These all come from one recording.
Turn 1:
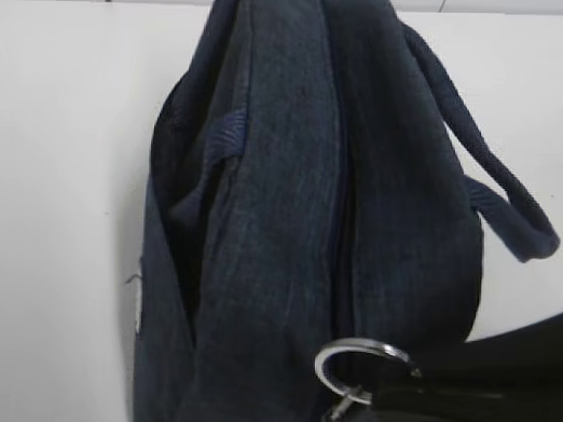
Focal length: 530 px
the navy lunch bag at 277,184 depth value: 17.7 cm
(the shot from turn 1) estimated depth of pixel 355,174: 20.0 cm
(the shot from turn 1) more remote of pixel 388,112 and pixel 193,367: Pixel 388,112
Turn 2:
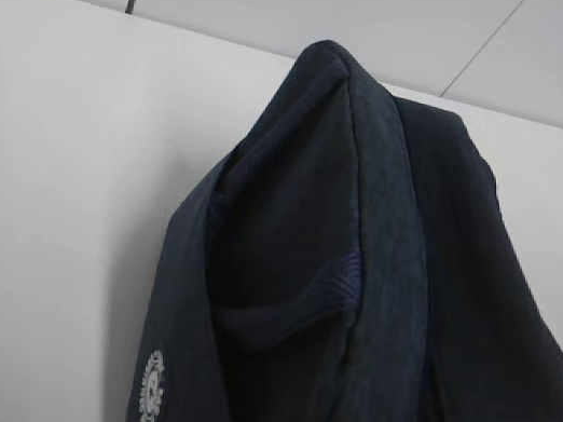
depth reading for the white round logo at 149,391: 25.2 cm
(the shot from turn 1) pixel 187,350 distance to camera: 19.1 cm
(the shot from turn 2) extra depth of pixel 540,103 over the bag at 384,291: 52.3 cm
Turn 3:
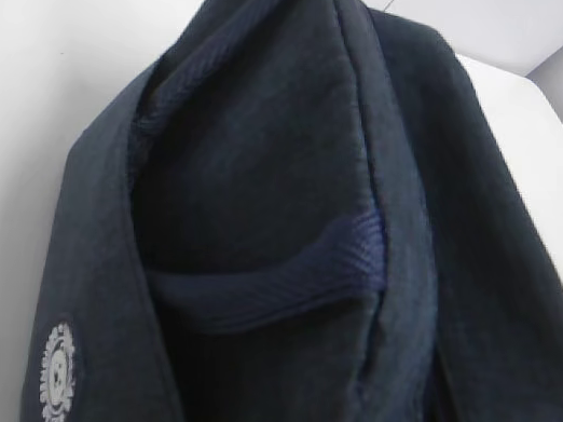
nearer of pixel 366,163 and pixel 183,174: Pixel 366,163
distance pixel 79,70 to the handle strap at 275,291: 27.5 cm
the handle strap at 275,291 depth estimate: 13.1 cm
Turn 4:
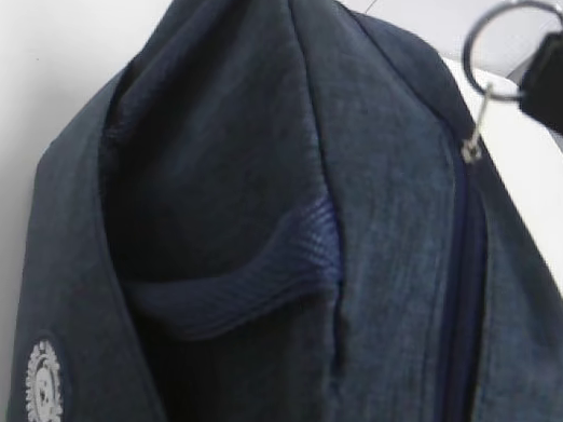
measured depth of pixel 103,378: 16.3 cm
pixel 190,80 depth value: 19.2 cm
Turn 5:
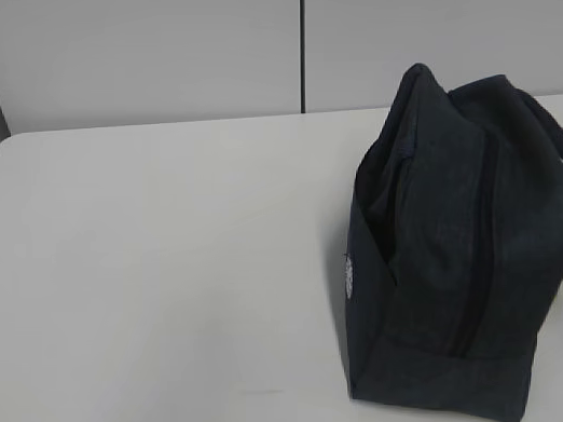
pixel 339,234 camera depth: 54.3 cm
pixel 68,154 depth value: 68.1 cm
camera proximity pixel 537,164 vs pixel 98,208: Pixel 537,164
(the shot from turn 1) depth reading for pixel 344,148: 20.3 cm
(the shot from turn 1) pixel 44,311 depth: 31.6 cm
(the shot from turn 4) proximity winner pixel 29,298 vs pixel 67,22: Pixel 29,298
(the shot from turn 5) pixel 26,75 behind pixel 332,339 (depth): 23.8 cm
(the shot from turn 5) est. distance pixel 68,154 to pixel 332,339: 43.3 cm
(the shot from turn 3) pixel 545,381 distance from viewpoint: 14.4 cm
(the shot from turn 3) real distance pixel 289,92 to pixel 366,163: 4.2 cm
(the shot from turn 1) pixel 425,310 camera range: 17.3 cm
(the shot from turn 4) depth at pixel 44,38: 36.3 cm
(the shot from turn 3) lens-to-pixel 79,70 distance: 34.7 cm
